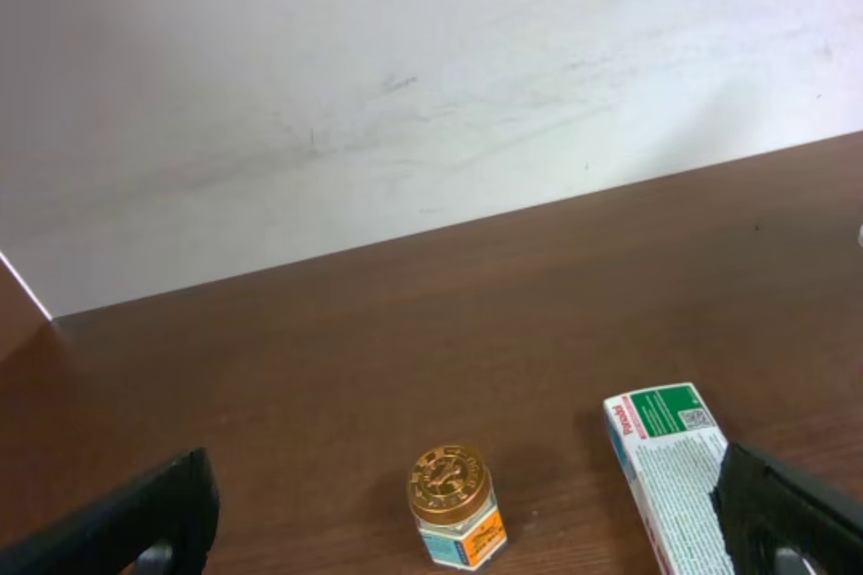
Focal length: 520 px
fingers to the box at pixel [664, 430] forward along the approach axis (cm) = 13.7
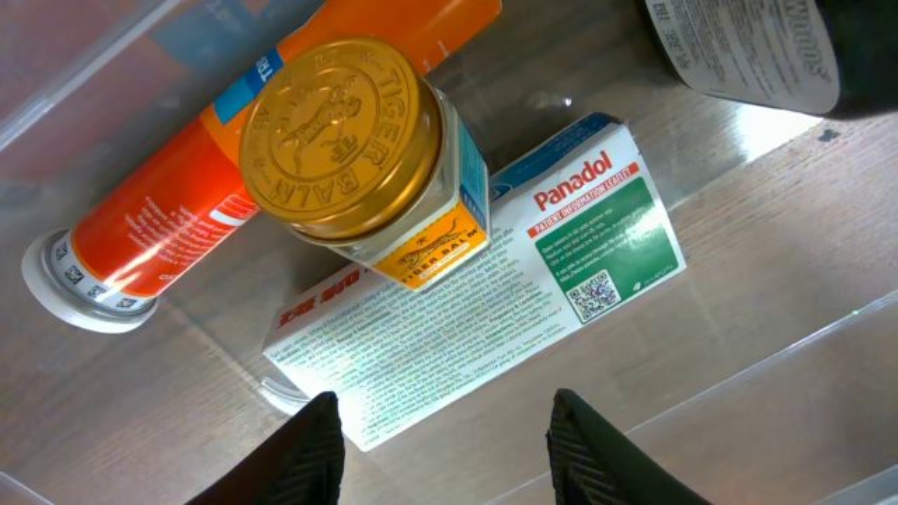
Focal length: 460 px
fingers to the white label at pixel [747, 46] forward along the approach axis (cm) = 3.3
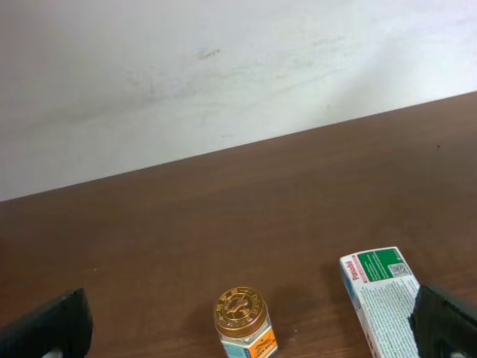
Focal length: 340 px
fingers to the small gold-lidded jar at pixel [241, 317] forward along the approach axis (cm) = 10.0
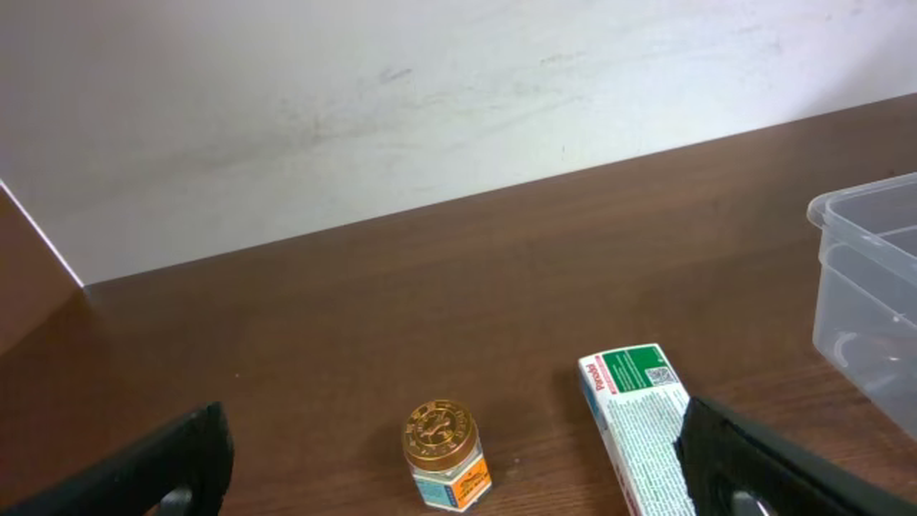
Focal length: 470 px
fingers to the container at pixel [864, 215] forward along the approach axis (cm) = 17.2
